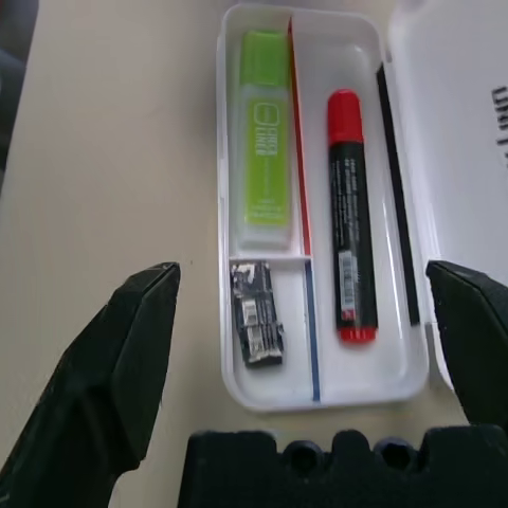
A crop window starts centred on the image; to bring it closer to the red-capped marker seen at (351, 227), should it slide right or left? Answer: right
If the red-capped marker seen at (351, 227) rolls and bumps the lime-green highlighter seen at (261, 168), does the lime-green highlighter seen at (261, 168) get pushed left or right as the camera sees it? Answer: left
